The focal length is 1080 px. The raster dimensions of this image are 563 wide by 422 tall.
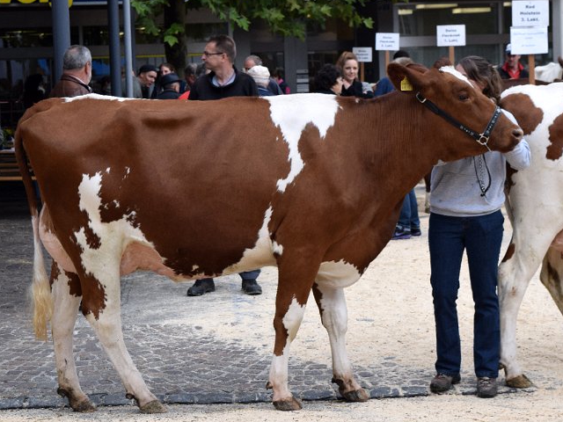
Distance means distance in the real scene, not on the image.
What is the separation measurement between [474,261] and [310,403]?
1.36 metres

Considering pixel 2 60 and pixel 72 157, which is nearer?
pixel 72 157

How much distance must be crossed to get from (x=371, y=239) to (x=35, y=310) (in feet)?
6.87

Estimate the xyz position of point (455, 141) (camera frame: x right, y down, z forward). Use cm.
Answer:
(104, -41, 645)

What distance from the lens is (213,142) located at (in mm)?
6337

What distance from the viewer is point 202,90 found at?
981cm

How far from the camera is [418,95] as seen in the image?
651 centimetres

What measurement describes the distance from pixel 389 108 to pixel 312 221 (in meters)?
0.89

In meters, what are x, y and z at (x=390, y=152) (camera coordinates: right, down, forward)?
(0.66, -0.35, 6.53)

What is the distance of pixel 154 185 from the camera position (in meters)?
6.26

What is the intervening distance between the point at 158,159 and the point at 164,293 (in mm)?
4308

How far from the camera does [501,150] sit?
6354 millimetres

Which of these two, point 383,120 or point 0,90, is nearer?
point 383,120

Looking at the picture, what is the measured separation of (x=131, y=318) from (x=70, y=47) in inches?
92.4

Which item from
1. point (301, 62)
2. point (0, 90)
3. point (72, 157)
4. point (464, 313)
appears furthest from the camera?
point (301, 62)

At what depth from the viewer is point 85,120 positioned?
6.36 metres

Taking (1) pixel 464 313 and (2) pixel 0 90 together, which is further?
(2) pixel 0 90

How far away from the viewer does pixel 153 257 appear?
6.45 meters

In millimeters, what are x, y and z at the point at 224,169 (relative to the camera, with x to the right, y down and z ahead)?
(-331, -243, 6289)

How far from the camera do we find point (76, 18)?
25243mm

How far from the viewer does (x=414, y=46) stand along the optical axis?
1235 inches

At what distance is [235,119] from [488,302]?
6.50 feet

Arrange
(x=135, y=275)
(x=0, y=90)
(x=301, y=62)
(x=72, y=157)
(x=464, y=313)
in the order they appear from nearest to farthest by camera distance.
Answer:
1. (x=72, y=157)
2. (x=464, y=313)
3. (x=135, y=275)
4. (x=0, y=90)
5. (x=301, y=62)
